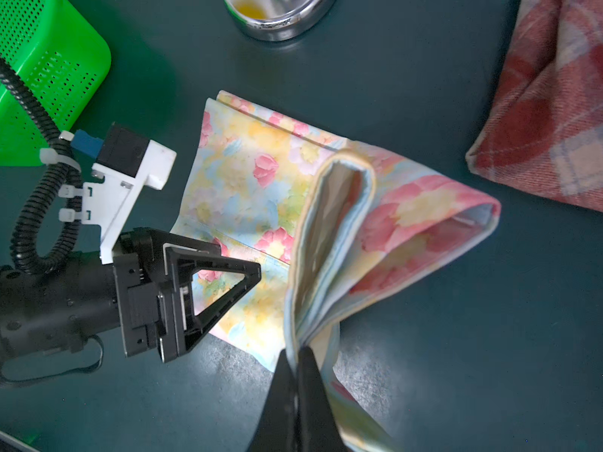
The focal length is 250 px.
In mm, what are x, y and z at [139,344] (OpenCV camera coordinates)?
(-110, 74, 165)

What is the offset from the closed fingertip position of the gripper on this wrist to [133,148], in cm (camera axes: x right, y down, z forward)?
(-11.7, -10.2, 8.1)

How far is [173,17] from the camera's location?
0.330 metres

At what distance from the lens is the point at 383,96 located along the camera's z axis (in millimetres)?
275

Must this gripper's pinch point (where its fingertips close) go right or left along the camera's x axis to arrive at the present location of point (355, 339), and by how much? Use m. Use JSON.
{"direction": "right", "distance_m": 0.061}

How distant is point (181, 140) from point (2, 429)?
1.613 ft

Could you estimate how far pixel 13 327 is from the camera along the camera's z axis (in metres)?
0.144

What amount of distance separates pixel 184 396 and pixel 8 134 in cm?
35.9

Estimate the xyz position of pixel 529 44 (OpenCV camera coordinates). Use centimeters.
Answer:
(19.2, -14.3, 22.5)

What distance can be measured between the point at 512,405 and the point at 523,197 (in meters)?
0.175

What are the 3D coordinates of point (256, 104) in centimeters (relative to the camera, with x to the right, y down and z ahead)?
(-5.3, -13.2, 29.1)

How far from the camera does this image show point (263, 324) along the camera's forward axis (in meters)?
0.277

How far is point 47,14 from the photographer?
244 mm

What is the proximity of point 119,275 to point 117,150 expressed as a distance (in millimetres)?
82

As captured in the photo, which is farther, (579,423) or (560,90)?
(579,423)

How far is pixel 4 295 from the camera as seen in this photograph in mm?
142

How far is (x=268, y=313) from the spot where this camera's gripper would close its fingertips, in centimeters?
19.0

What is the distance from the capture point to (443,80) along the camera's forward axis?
0.264 meters

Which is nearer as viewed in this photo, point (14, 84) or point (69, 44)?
point (14, 84)

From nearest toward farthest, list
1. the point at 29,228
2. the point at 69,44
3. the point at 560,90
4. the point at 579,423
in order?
the point at 29,228 → the point at 560,90 → the point at 579,423 → the point at 69,44

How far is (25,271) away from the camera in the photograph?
0.476 ft

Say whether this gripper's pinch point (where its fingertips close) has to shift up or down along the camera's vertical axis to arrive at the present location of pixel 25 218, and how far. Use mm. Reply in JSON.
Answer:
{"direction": "up", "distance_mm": 54}

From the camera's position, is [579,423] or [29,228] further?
[579,423]

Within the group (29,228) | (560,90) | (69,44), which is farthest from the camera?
(69,44)

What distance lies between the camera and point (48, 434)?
0.340 meters

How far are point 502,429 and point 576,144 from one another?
234 mm

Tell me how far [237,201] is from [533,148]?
0.274 meters
